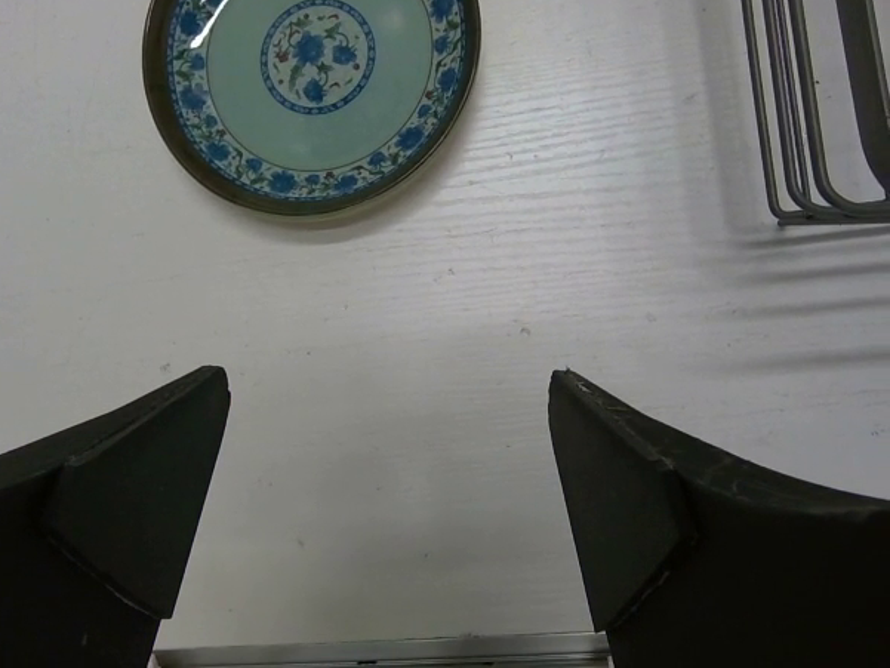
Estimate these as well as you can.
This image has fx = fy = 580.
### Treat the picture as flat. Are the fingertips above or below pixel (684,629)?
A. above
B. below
A

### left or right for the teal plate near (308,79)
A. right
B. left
B

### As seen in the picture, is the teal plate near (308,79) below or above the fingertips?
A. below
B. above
B

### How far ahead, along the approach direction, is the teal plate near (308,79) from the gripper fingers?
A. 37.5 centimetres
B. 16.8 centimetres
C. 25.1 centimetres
B

